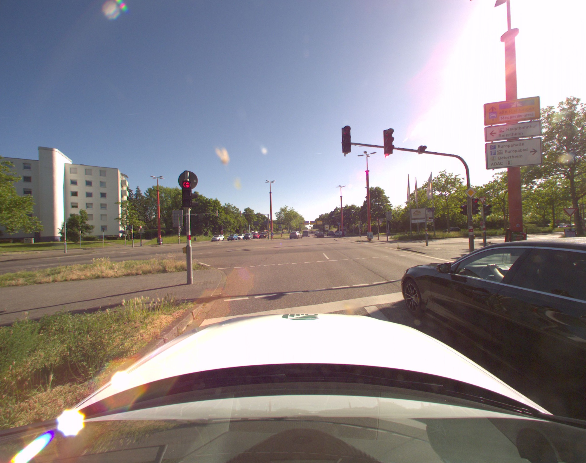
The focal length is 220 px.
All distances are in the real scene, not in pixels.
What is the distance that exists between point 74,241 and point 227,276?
54805 mm

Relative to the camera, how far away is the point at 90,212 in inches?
2134

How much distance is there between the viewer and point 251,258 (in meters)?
12.9

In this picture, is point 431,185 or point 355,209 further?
point 355,209

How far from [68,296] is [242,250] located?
524 inches

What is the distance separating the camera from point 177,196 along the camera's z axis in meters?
77.7

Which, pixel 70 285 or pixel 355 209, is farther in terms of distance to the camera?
pixel 355 209

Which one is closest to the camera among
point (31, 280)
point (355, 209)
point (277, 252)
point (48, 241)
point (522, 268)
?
point (522, 268)

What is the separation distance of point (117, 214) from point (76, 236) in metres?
14.9

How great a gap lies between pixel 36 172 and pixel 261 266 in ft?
234

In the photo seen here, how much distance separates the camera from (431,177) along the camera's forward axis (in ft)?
110

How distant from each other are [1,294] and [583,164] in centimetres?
4325

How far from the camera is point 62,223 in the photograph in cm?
4250

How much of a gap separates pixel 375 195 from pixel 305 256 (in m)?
56.0

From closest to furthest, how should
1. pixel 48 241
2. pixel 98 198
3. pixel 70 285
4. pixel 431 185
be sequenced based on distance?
pixel 70 285
pixel 431 185
pixel 48 241
pixel 98 198

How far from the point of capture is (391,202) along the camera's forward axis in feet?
215

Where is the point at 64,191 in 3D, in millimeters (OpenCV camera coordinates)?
(-54790, -8884, 51562)

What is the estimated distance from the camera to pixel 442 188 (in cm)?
3553

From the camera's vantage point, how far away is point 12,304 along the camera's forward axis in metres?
5.30

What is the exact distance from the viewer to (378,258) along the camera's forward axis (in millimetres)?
11939

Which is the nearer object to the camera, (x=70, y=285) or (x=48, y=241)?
(x=70, y=285)

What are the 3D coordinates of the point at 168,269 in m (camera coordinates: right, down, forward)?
(-5.47, 1.66, 9.29)

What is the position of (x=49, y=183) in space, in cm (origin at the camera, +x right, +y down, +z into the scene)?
(-5398, -1008, 4776)
